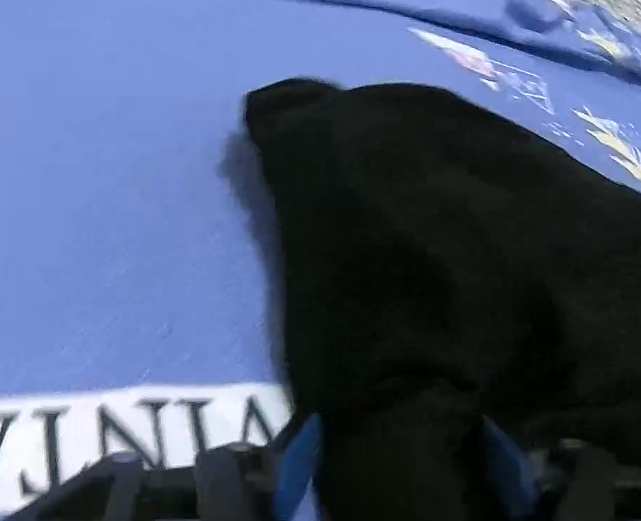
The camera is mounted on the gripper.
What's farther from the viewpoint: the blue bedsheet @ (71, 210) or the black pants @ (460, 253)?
blue bedsheet
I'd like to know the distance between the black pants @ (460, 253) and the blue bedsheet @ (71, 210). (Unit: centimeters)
14.8
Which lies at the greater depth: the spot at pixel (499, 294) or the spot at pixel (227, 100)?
spot at pixel (227, 100)
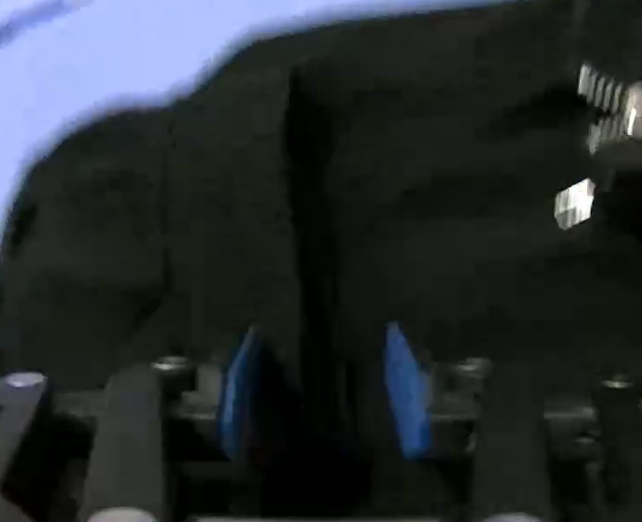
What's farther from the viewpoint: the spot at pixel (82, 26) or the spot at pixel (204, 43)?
spot at pixel (82, 26)
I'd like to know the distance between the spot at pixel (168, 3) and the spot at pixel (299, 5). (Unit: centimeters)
13.1
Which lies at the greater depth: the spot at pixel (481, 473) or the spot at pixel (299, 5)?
spot at pixel (299, 5)
